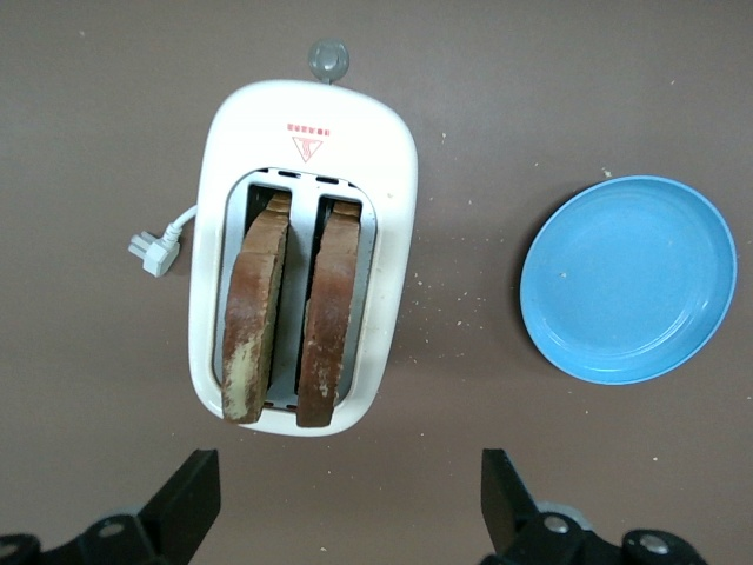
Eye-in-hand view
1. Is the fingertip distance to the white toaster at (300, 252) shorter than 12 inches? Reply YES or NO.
YES
